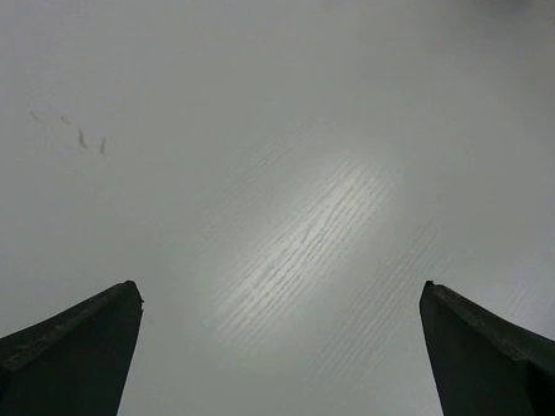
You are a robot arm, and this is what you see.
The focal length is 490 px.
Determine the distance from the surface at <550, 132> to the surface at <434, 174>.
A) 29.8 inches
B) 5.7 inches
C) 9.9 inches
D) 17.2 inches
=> B) 5.7 inches
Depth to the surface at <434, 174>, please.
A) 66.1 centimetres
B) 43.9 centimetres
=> B) 43.9 centimetres
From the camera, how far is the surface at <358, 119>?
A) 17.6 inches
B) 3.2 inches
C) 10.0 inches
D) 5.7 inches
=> A) 17.6 inches
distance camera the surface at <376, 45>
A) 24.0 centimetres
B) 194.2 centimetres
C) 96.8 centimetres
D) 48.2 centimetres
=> D) 48.2 centimetres
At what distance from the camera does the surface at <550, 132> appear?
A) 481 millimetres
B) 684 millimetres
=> A) 481 millimetres
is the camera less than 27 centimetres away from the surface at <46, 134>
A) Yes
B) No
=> B) No
